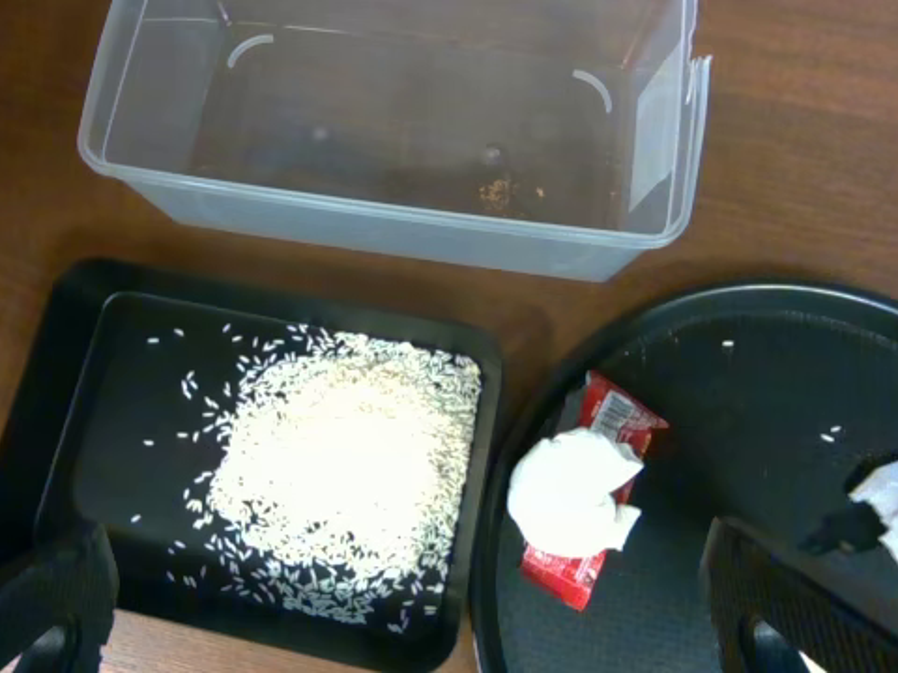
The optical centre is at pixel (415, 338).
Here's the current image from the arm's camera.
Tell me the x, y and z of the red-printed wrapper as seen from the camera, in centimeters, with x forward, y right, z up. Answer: [35.0, 10.9, -4.2]
